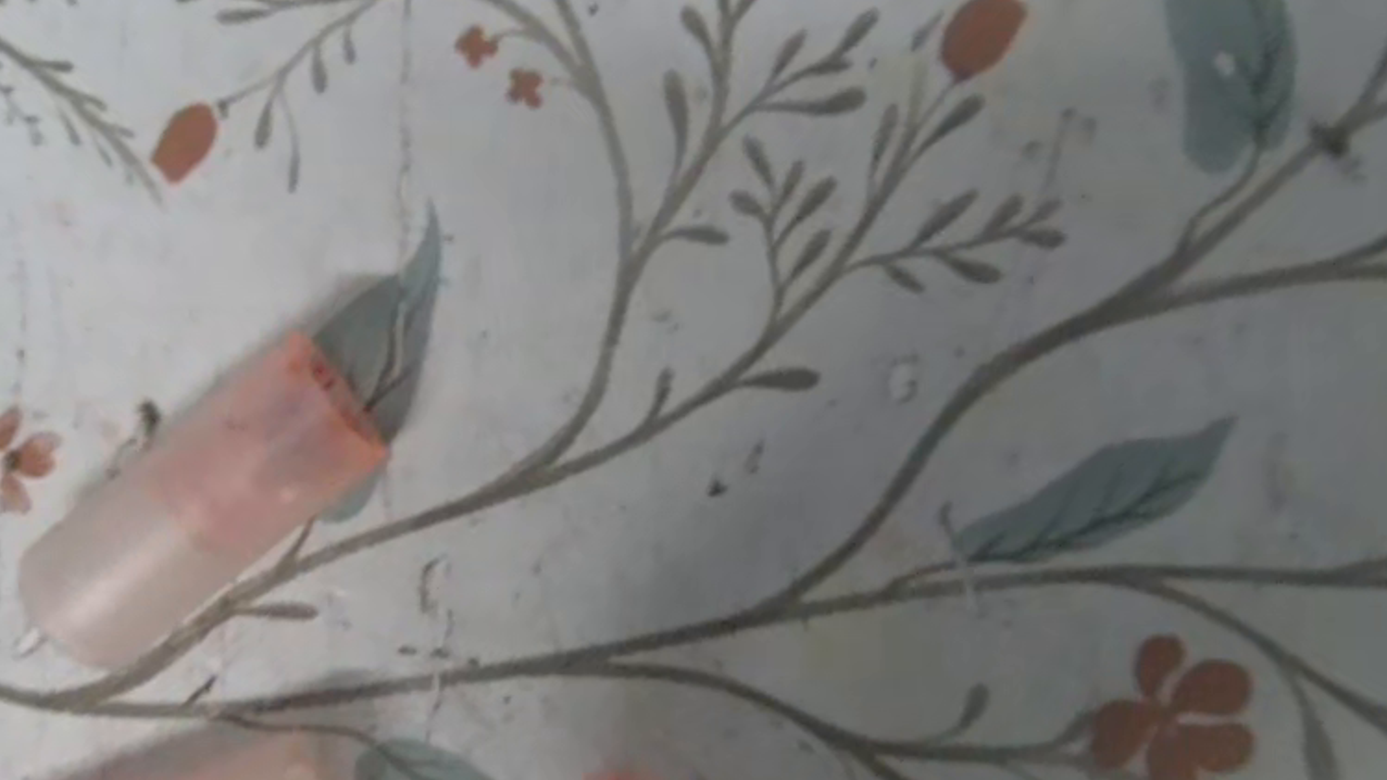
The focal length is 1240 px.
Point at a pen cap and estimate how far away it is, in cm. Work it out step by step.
Location: (237, 473)
Endpoints: (39, 629), (348, 387)
Size in pixels = √((348 - 39)² + (629 - 387)²) = 392 px
Physical size ≈ 3.7 cm
Distance = focal length × physical size / size in pixels = 1240 × 3.7 / 392 = 11.7 cm
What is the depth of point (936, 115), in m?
0.128
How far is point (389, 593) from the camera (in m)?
0.131
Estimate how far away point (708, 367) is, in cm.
12.9
